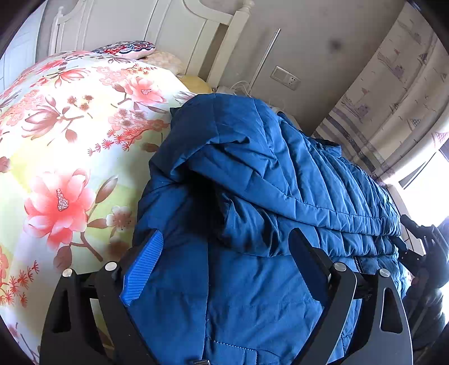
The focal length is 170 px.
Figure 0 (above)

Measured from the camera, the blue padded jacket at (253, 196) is 0.123 m away.
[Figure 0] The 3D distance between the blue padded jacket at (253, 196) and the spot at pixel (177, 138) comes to 0.078 m.
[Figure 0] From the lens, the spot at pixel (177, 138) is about 0.139 m away.
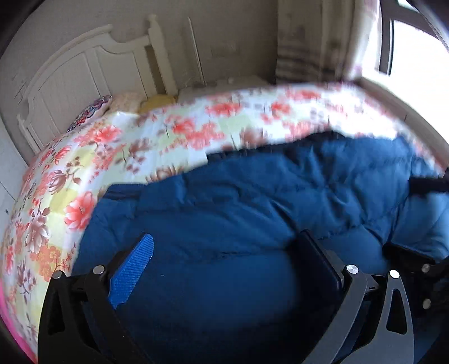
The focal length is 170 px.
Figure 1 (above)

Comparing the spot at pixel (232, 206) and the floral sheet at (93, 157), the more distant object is the floral sheet at (93, 157).
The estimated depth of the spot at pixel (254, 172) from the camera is 0.143 m.
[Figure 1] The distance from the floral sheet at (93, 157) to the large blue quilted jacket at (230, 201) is 0.327 m.
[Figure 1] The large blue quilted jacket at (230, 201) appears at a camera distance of 0.133 m.
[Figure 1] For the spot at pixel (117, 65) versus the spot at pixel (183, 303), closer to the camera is the spot at pixel (183, 303).
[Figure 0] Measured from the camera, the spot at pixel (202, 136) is 0.127 m away.
